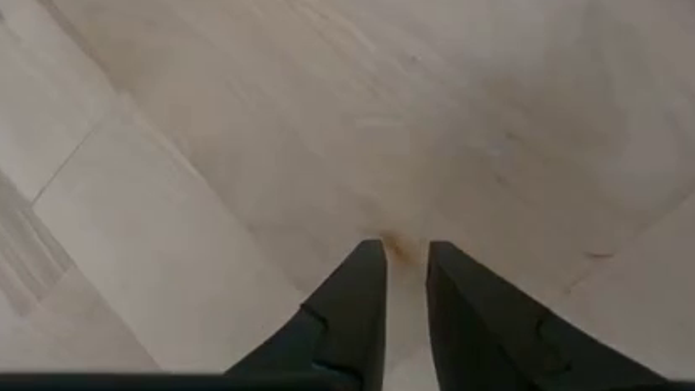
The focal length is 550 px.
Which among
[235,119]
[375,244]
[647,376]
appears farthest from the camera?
[235,119]

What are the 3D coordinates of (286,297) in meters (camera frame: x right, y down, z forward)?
(-0.015, 0.025, 0.136)

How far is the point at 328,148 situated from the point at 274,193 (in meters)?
0.018

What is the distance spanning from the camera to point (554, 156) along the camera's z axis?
11.4cm

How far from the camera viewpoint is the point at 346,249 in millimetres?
130

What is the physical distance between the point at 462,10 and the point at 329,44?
0.031 metres

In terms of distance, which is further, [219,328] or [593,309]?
[219,328]

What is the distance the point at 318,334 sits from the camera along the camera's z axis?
0.067 meters

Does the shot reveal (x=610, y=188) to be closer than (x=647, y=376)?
No

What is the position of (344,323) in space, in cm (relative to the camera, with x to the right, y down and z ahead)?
(0.0, 1.6, 7.0)

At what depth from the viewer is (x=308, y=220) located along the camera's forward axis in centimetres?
13.2

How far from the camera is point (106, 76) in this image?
0.464 ft

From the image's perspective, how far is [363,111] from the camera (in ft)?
0.407

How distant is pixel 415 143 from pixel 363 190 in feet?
0.054

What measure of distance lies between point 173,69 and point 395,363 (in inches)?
3.56

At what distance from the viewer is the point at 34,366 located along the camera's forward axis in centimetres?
16.2

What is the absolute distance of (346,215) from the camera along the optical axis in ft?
0.423

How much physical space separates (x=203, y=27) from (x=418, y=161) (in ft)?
0.204

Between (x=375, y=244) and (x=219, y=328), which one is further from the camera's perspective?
(x=219, y=328)

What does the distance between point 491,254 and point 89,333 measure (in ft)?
0.369

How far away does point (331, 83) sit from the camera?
125 millimetres

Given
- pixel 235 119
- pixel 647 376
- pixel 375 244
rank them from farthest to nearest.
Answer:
1. pixel 235 119
2. pixel 375 244
3. pixel 647 376

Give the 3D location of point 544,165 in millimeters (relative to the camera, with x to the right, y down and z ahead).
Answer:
(42, -7, 115)
